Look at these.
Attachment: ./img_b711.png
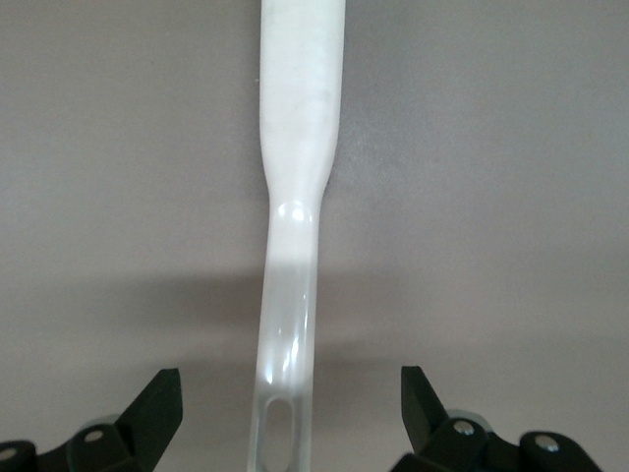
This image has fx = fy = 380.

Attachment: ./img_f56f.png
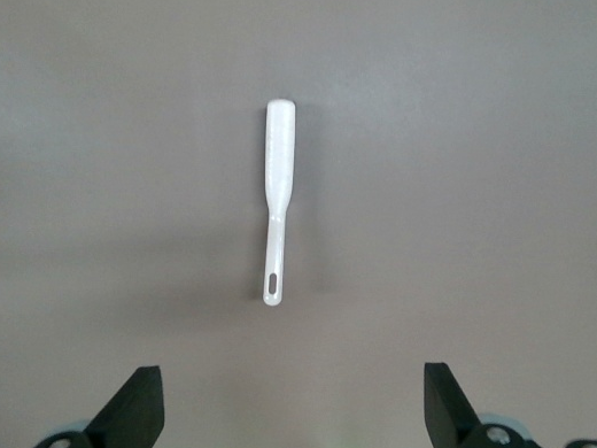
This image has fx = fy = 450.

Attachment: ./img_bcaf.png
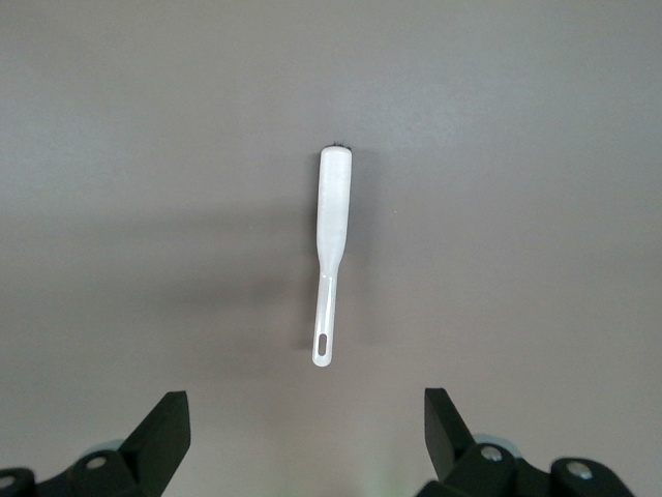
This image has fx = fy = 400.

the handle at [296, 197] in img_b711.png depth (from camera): 17.7 cm
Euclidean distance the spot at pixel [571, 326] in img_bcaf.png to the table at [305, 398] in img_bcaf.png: 40.8 cm
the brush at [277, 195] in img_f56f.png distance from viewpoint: 60.8 cm
